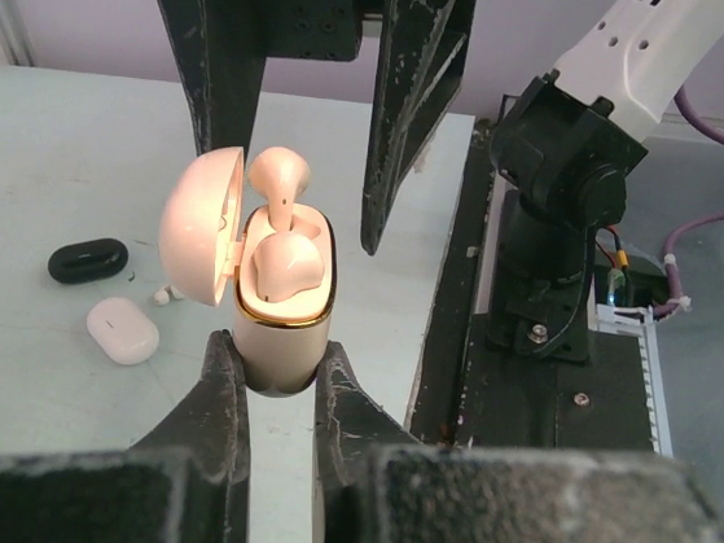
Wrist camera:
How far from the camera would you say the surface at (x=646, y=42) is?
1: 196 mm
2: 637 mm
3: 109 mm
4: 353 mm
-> 4
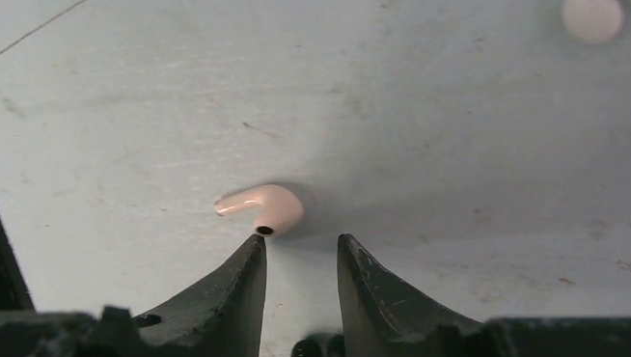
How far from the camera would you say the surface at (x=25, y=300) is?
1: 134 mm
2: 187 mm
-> 2
